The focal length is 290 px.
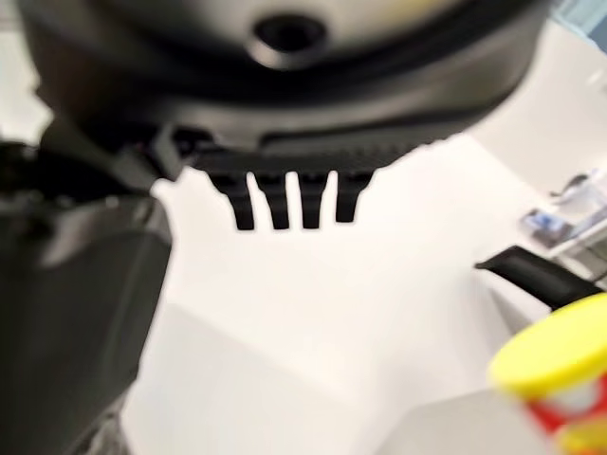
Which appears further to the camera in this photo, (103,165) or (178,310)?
(178,310)

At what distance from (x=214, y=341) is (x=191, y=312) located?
0.071 metres

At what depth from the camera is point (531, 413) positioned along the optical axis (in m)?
0.132

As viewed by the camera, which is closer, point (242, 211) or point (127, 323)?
point (127, 323)

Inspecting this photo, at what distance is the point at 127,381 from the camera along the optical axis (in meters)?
0.072

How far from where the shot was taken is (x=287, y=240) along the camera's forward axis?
0.700 meters

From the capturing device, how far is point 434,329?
0.737 m

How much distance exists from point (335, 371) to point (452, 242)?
0.597 meters

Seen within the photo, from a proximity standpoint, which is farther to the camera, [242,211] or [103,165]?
[242,211]

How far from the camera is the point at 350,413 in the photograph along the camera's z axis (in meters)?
0.565

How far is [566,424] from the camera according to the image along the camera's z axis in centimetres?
11.9

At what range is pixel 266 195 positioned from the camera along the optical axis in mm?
117

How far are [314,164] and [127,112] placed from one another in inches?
1.66

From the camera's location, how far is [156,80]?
4.7 cm

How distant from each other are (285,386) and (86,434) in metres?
0.535

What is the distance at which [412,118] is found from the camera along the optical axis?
0.185 ft

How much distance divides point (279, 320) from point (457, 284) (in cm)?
56.1

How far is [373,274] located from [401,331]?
0.152 meters

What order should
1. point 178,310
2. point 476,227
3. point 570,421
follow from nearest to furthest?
1. point 570,421
2. point 178,310
3. point 476,227

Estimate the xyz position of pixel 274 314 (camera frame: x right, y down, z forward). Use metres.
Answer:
(-0.059, 0.161, 0.596)

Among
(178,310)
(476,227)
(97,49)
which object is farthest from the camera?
(476,227)

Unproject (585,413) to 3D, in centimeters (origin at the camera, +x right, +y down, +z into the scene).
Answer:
(11.4, 7.1, 11.3)

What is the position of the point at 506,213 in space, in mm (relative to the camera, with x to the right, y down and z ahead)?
(819, -95, 1147)
